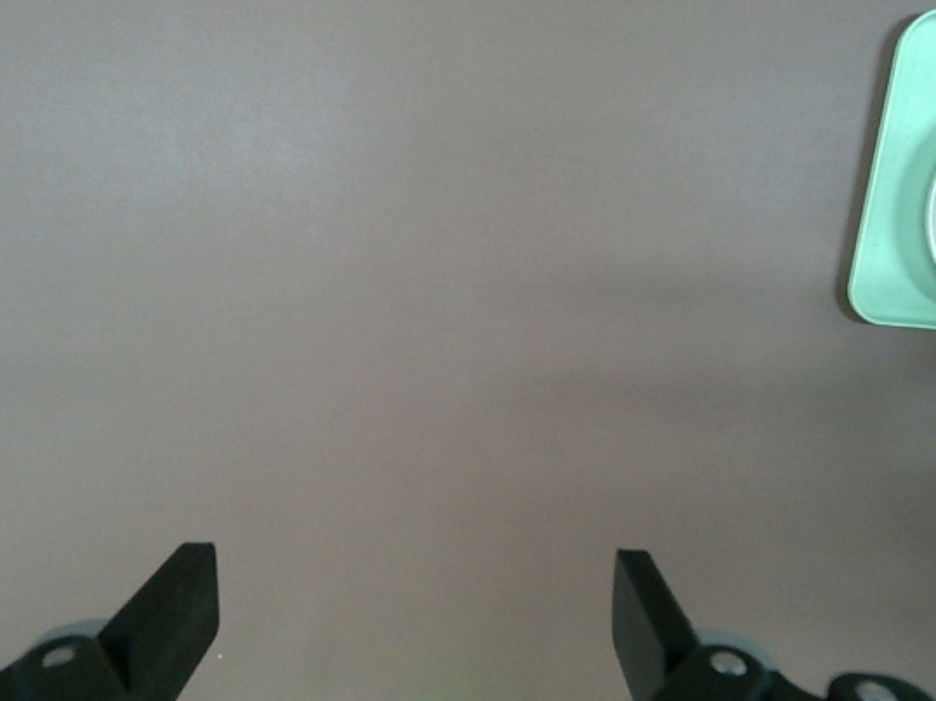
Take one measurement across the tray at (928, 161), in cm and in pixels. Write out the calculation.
Actual size ≈ 26.8 cm
Edge pixels: (928, 13), (928, 327)
Size in pixels = 327 - 13 = 314 px
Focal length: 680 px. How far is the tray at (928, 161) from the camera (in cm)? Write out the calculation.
Depth = focal length × actual size / size in pixels = 680 × 26.8 / 314 = 58.0 cm
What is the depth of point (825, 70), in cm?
56.9
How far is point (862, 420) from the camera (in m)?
0.63
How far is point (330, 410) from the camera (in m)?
0.62
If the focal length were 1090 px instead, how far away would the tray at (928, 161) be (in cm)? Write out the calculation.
Depth = focal length × actual size / size in pixels = 1090 × 26.8 / 314 = 93.0 cm
